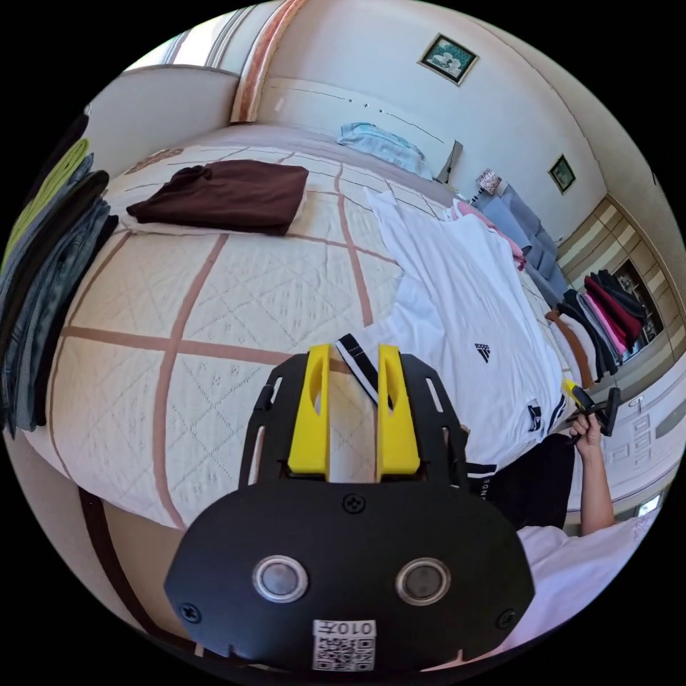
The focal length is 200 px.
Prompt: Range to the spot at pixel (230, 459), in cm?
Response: 14.2

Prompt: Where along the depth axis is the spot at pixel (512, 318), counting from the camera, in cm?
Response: 44.1

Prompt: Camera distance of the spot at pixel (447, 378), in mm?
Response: 240

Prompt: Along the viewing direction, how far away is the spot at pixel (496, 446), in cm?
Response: 23.8

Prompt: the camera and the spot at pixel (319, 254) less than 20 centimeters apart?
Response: No

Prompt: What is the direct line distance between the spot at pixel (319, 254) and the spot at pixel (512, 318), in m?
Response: 0.534

